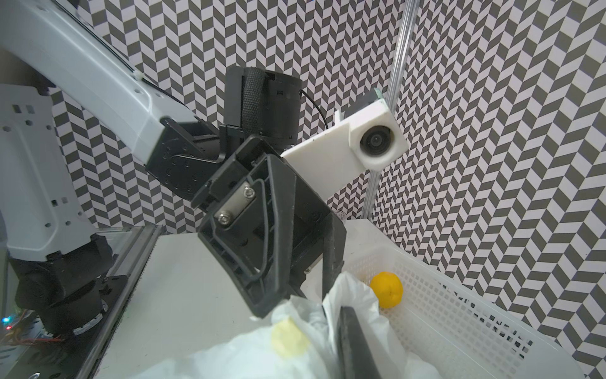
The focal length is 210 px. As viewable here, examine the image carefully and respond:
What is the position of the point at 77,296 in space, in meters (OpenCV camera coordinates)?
(-0.372, 0.144, 0.331)

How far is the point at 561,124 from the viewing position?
1.220 feet

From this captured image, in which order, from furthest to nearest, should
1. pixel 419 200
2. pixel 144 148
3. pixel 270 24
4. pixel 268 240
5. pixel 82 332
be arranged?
pixel 419 200
pixel 270 24
pixel 82 332
pixel 144 148
pixel 268 240

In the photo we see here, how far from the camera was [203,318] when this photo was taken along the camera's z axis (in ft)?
1.282

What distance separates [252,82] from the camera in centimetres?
19.1

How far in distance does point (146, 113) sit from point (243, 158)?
13.3cm

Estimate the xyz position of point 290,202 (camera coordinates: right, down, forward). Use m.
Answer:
(-0.014, 0.003, 0.118)

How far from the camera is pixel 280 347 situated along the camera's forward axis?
0.071 m

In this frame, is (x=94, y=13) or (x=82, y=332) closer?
(x=82, y=332)

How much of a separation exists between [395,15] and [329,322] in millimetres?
841

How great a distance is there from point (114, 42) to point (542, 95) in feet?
2.854

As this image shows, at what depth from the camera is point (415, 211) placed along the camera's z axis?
66.6cm

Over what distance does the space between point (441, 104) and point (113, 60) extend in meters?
0.665

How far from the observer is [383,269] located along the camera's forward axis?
523mm

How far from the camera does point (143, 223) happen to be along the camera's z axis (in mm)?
613

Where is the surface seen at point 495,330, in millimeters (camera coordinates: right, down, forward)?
(319, 222, 375)

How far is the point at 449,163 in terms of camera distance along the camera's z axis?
559 mm

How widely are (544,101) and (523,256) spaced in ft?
0.917

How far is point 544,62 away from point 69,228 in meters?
0.817

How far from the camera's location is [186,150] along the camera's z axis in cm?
20.3

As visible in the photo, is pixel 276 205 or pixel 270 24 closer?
pixel 276 205

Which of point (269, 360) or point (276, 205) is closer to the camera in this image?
point (269, 360)

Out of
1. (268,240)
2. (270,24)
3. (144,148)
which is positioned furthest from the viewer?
(270,24)
